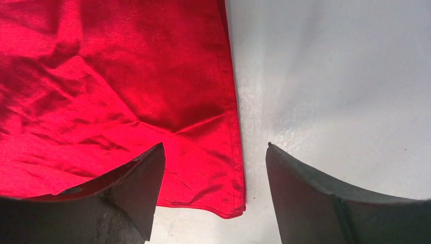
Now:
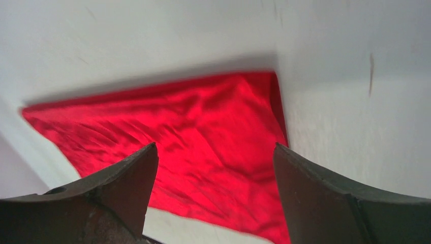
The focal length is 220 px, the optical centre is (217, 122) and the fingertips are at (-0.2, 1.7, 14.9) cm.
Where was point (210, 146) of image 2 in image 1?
[114, 91]
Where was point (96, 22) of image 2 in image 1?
out of view
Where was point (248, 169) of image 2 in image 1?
[175, 119]
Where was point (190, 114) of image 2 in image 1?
[65, 35]
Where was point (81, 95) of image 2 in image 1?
out of view
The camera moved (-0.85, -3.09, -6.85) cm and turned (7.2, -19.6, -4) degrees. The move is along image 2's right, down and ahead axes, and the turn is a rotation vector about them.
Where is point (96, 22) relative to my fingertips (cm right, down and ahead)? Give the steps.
In image 1: out of view, so can't triangulate
Depth ≈ 21.0 cm
Right of the camera ≈ -11.7 cm
Down from the camera ≈ -9.7 cm
Offset = (right, down, depth) − fingertips = (-11.7, -9.7, 21.0) − (-0.2, 1.7, 14.9) = (-11.5, -11.4, 6.1) cm
Would closing now pinch that exact spot? no
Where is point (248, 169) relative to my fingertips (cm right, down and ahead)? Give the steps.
In image 1: (175, 119)
Lens distortion: small
Without the rotation = (175, 119) rotated by (-7.2, 19.6, 4) degrees = (250, 147)
Shift in y = 147 − 169 = -22 px
Pixels from centre = 147 − 122 = 25 px
Depth = (focal length × move down − pixels from centre × move ahead) / shift = (220 × (-3.09) − 25 × (-6.85)) / (-22) = (-679.8 − (-171.25)) / (-22) = -508.55 / (-22) = 23.1 cm
Right of the camera = (x − centre x) × depth / focal length = (248 − 217) × 23.1 / 220 = 3.3 cm
Down from the camera = (y − centre y) × depth / focal length = (169 − 122) × 23.1 / 220 = 4.9 cm
Offset = (right, down, depth) − fingertips = (3.3, 4.9, 23.1) − (-0.2, 1.7, 14.9) = (3.5, 3.2, 8.2) cm
Would closing now pinch that exact spot? no
